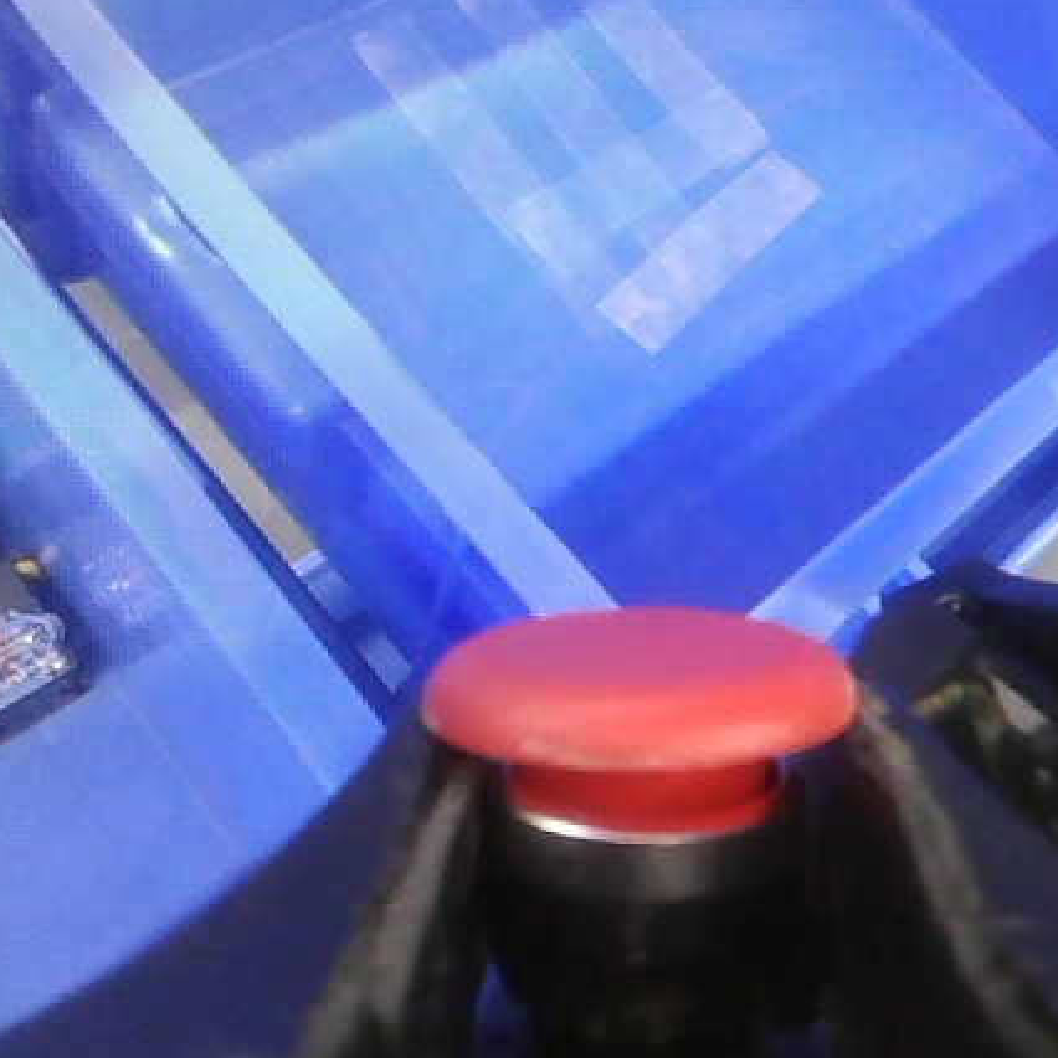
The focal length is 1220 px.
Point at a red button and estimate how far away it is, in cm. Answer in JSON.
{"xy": [632, 718], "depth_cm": 8.3}
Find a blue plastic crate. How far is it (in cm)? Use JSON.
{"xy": [18, 868], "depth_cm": 34.6}
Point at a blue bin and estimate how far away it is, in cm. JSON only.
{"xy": [763, 284], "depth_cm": 52.4}
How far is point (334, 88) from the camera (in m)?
0.488
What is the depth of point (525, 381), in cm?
46.4
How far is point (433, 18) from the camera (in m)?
0.518
